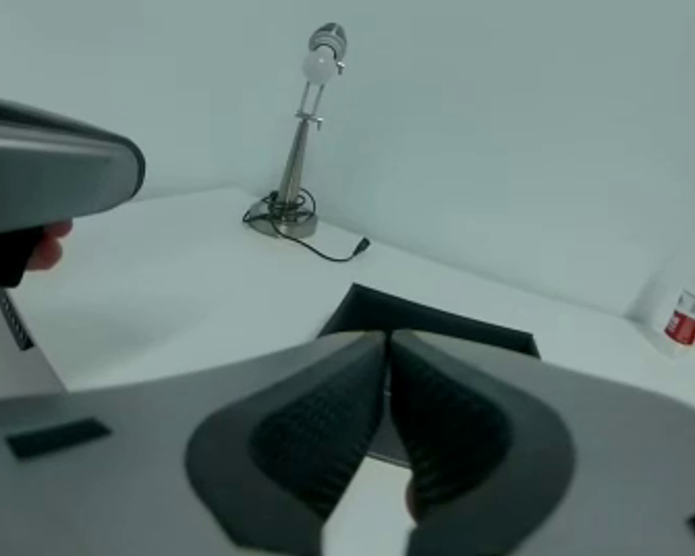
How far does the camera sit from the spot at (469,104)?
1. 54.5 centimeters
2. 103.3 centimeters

1

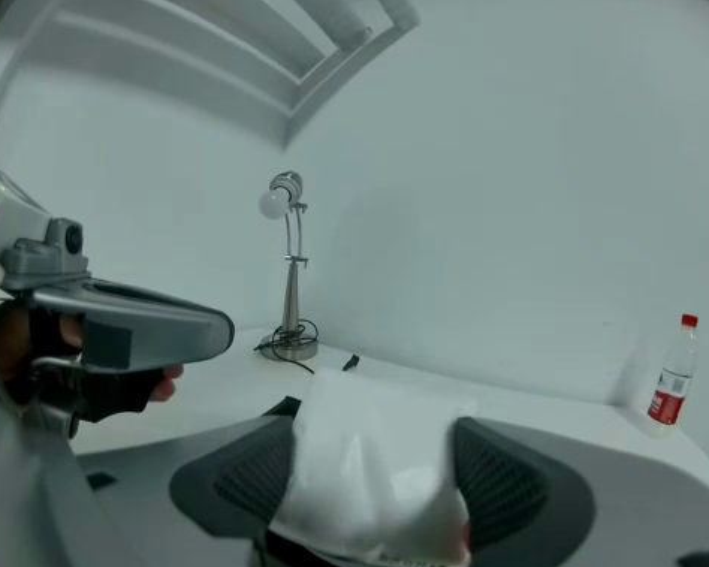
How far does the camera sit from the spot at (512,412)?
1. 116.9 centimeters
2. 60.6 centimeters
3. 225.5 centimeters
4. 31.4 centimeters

4

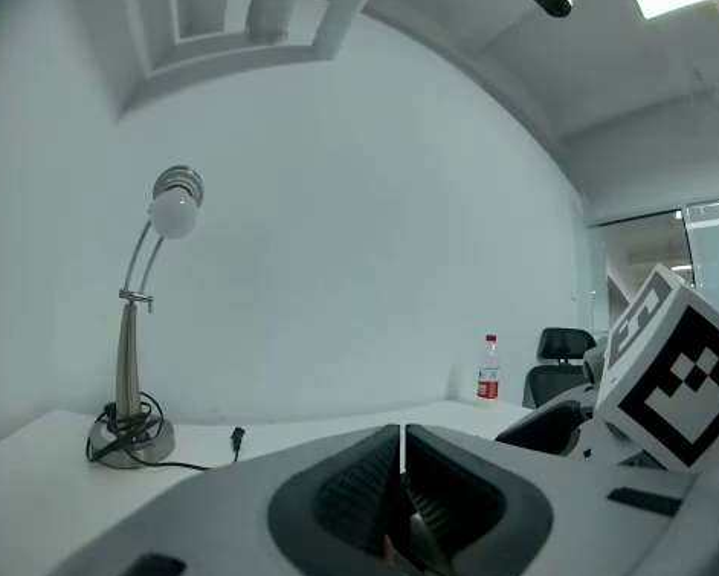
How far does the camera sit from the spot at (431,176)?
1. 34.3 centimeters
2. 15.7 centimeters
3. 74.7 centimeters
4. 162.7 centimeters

3

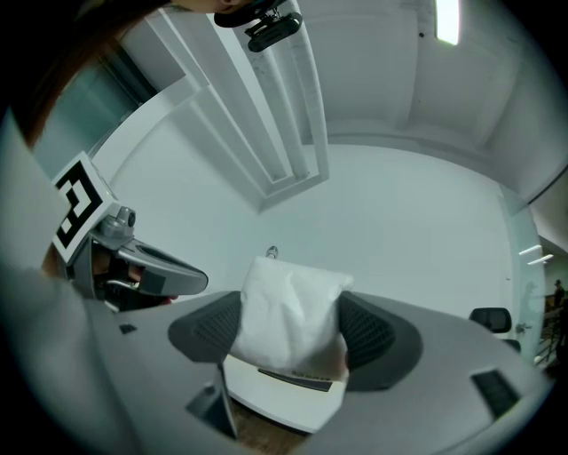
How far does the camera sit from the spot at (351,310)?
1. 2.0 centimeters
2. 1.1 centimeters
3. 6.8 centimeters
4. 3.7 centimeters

3

